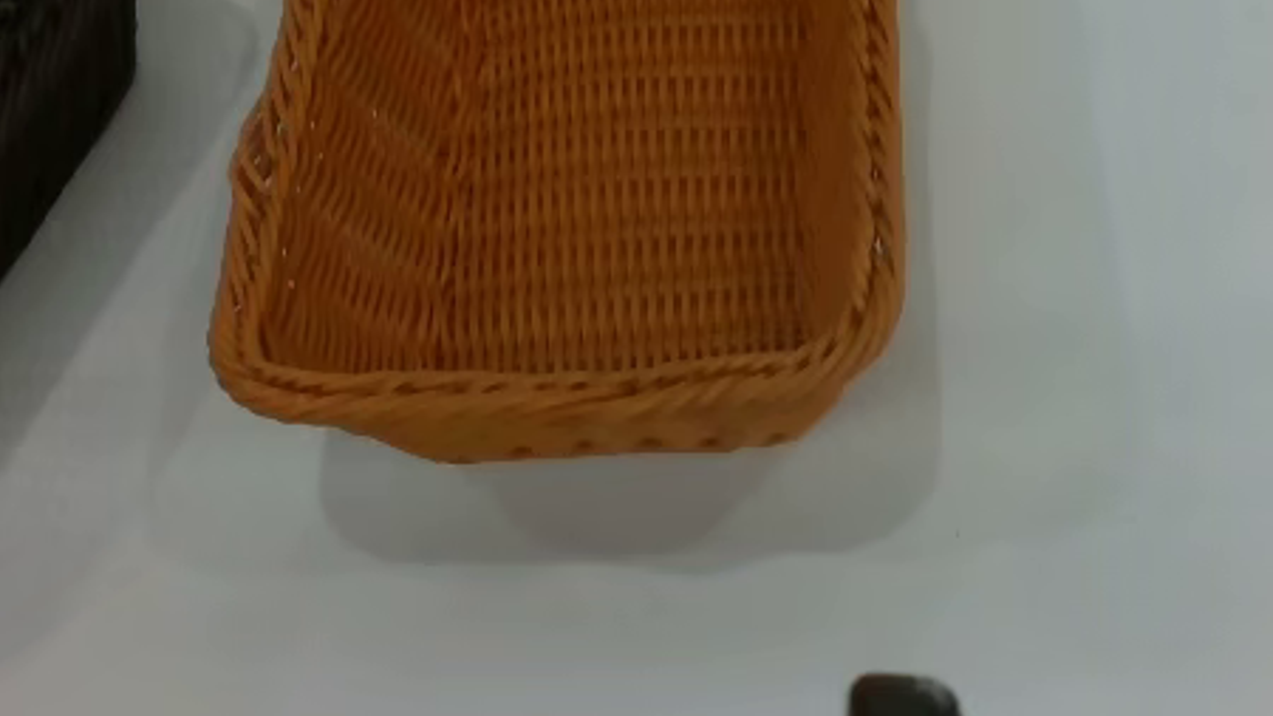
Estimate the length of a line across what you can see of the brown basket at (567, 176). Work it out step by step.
Physical size ≈ 18.7 cm
Edge pixels: (281, 35), (896, 82)
Size in pixels = √((896 − 281)² + (82 − 35)²) = 617 px
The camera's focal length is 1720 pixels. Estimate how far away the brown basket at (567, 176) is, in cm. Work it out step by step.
Depth = focal length × physical size ÷ size in pixels = 1720 × 18.7 ÷ 617 = 52.1 cm
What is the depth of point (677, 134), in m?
0.58
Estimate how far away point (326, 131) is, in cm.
52.5
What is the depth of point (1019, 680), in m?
0.47
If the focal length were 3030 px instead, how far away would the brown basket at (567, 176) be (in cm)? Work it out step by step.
Depth = focal length × physical size ÷ size in pixels = 3030 × 18.7 ÷ 617 = 91.8 cm
